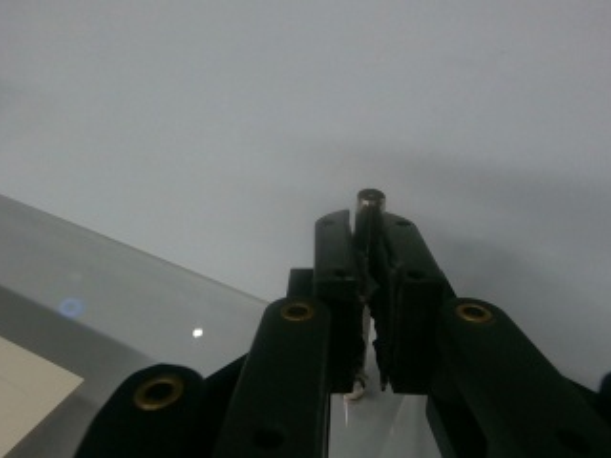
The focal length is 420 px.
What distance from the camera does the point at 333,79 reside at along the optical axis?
0.646 ft

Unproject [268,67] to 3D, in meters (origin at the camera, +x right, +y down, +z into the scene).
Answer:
(-0.019, -0.083, 0.215)

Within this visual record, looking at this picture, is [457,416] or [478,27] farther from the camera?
[478,27]

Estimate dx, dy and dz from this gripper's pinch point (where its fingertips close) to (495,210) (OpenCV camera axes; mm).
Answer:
(54, -13, 31)

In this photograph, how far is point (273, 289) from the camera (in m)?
0.16

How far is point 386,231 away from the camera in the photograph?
0.10m

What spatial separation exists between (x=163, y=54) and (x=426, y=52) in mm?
156

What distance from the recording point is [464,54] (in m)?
0.18

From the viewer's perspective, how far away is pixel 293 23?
8.87 inches

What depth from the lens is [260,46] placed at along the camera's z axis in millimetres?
225

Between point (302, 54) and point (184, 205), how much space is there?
0.10 m

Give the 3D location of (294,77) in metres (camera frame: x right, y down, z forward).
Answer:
(-0.005, -0.075, 0.206)

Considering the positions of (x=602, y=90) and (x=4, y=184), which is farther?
(x=4, y=184)

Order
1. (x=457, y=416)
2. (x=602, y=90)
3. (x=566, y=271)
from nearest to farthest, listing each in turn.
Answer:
1. (x=457, y=416)
2. (x=566, y=271)
3. (x=602, y=90)

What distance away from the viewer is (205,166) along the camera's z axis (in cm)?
19.7

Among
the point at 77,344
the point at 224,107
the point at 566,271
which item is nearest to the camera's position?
the point at 566,271

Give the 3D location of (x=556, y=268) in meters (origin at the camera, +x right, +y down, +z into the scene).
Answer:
(0.080, 0.012, 0.129)

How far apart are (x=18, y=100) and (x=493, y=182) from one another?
29.7 centimetres

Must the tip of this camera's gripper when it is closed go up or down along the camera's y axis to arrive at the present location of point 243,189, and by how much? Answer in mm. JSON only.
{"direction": "up", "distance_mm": 24}

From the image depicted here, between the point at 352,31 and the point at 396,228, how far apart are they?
0.492 feet

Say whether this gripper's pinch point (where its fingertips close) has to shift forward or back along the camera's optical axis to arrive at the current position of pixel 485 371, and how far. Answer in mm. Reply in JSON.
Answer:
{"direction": "back", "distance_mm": 54}

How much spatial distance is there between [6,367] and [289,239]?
0.435 feet

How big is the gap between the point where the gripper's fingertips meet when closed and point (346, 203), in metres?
0.05

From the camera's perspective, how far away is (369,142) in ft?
0.57

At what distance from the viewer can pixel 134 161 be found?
0.21 m

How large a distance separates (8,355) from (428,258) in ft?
0.62

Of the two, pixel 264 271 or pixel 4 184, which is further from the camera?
pixel 4 184
